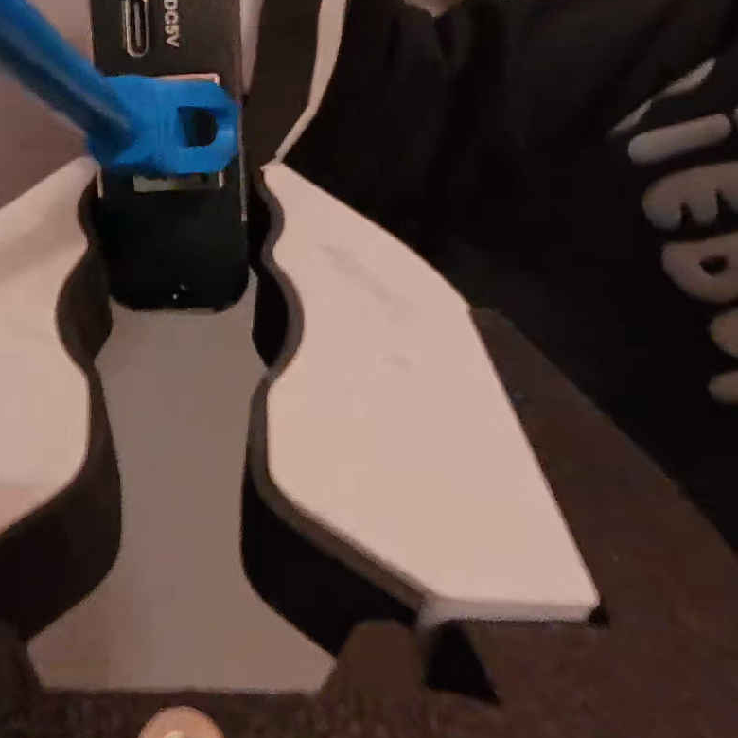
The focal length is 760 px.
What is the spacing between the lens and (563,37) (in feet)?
1.335

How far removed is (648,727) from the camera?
6.6 cm

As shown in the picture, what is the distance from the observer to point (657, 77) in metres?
0.392

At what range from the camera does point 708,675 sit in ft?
0.229

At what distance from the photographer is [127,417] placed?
0.321 meters

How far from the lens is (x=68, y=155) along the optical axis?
0.348m
